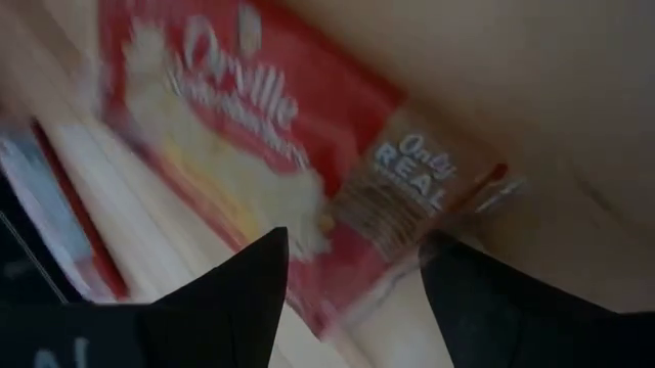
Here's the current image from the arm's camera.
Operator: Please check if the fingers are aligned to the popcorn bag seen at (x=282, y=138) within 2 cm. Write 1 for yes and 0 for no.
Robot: 0
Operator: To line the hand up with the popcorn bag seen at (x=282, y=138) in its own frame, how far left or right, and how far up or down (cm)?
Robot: left: 2.6 cm, then up: 3.2 cm
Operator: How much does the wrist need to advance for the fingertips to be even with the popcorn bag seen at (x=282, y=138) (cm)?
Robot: about 1.4 cm
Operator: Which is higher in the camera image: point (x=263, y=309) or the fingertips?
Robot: the fingertips
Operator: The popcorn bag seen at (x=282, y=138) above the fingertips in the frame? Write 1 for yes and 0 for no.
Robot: 1
